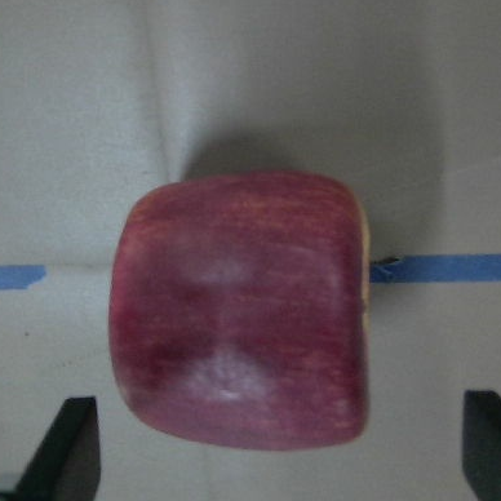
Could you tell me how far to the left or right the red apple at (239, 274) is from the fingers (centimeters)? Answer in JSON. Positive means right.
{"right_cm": -1.0}
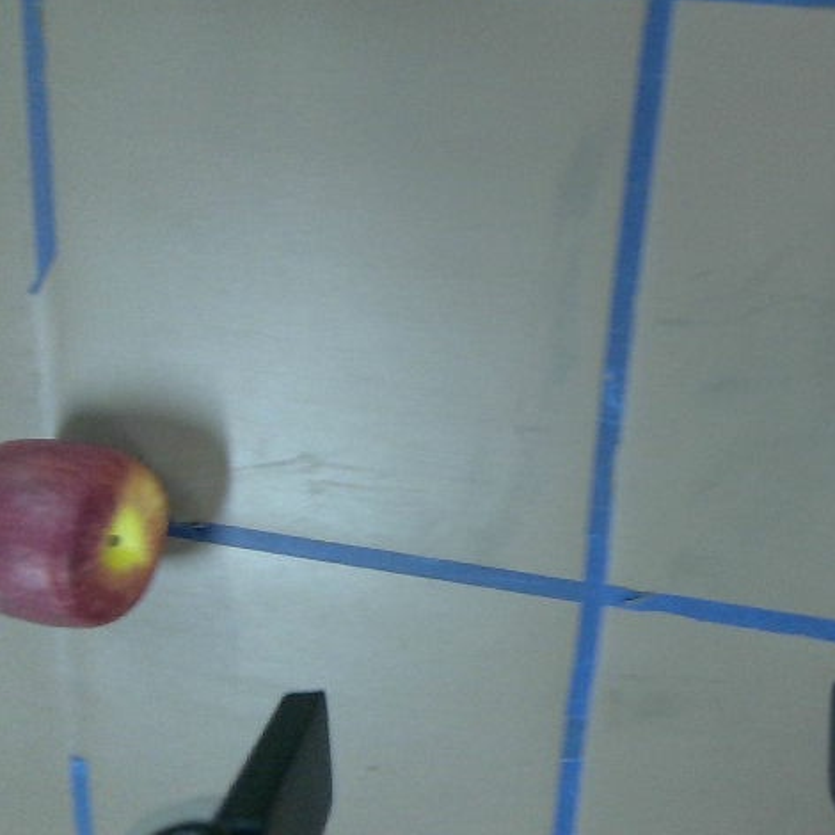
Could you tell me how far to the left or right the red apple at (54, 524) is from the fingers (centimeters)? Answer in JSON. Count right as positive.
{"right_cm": -19.0}
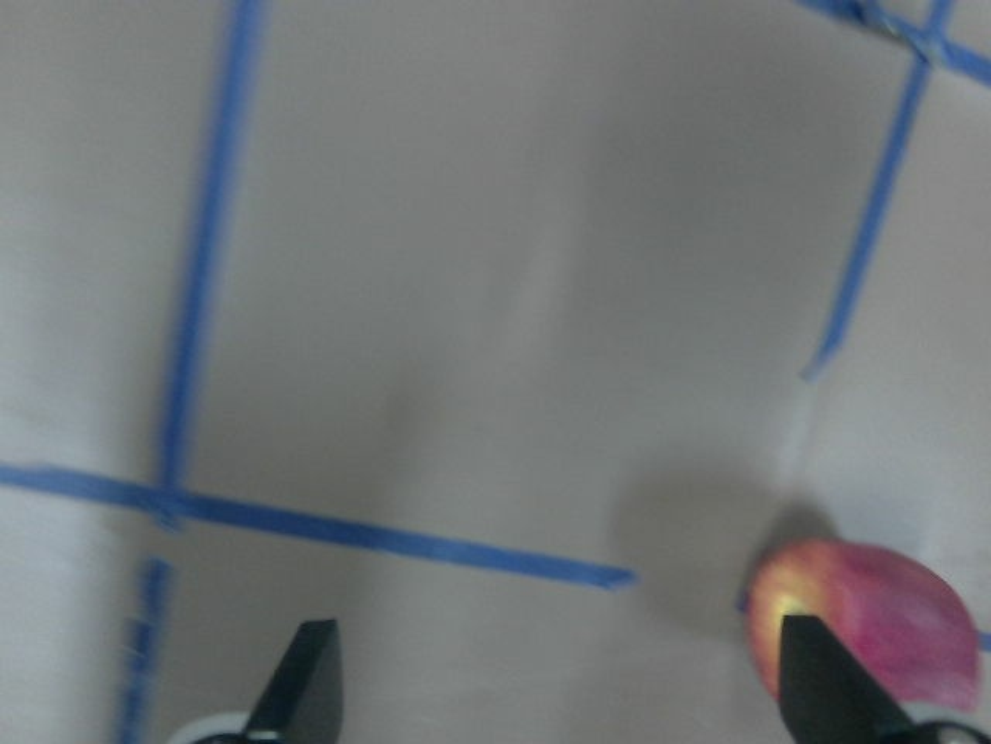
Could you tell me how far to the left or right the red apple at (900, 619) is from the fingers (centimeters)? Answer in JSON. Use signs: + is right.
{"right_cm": 13.8}
